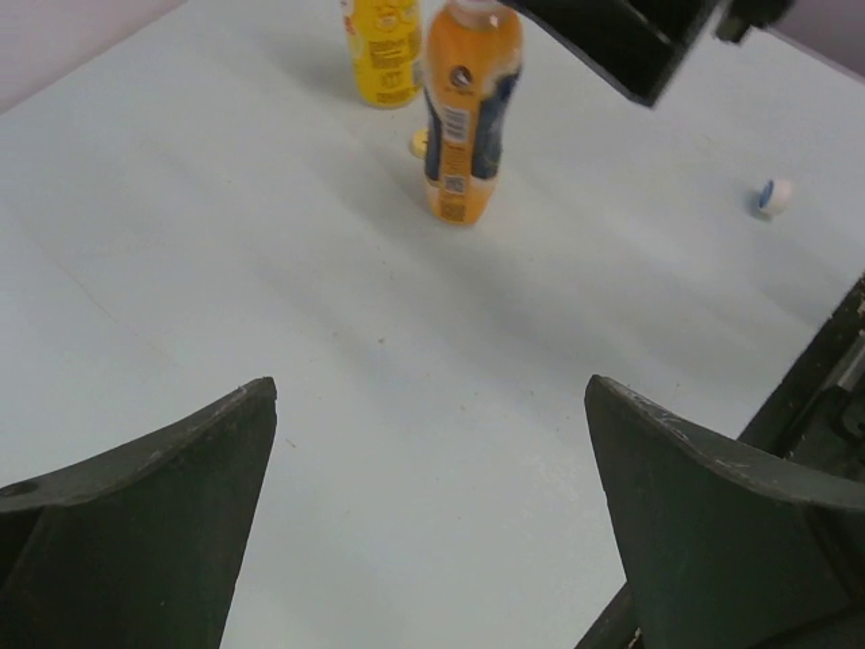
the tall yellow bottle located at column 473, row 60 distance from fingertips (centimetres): 24
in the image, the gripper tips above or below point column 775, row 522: above
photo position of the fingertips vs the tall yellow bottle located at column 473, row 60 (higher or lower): lower
